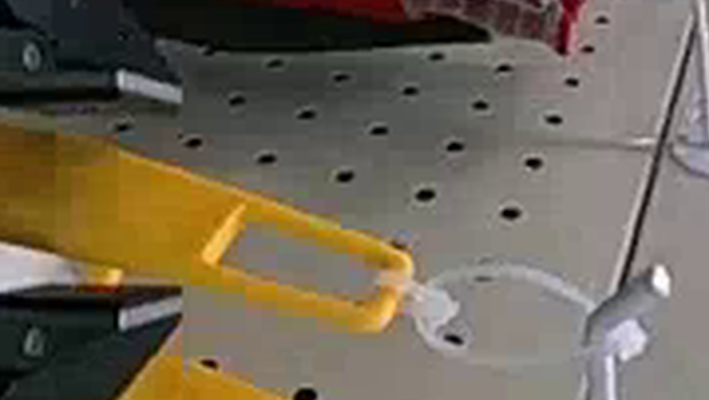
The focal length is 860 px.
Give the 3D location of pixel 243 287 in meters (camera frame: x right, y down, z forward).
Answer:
(-0.016, 0.013, 0.138)

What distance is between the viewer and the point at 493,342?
0.243 metres

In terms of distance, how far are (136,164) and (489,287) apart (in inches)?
5.34

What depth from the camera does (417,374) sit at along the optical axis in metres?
0.231

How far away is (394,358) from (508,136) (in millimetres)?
111

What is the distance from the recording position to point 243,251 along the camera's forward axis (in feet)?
0.922

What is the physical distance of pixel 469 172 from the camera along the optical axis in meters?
0.298

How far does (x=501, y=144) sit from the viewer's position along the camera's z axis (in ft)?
1.018

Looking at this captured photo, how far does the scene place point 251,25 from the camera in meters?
0.288

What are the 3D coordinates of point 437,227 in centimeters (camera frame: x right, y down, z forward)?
(2.7, 0.9, 27.6)

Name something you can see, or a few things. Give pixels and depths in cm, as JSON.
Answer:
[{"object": "white hook", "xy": [607, 358], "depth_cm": 12.4}]

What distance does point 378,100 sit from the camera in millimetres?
337

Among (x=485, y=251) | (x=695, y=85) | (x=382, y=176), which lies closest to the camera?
(x=485, y=251)

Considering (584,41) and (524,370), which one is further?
(584,41)

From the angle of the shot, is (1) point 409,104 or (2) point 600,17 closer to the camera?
(1) point 409,104

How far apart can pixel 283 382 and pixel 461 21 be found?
12.2 cm

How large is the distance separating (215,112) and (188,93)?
21 mm

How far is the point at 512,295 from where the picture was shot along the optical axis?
0.256 meters
